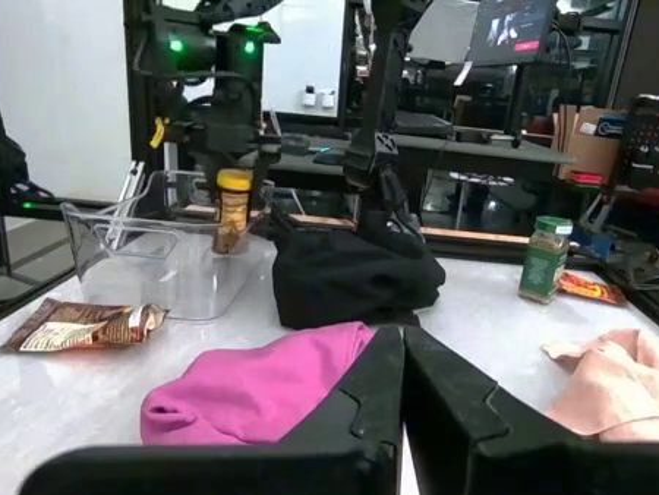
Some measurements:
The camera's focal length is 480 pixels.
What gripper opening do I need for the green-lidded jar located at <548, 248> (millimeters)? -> approx. 47 mm
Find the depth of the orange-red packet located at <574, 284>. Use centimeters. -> approx. 67.7 cm
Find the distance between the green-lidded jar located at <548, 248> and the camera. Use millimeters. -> approx. 590 mm
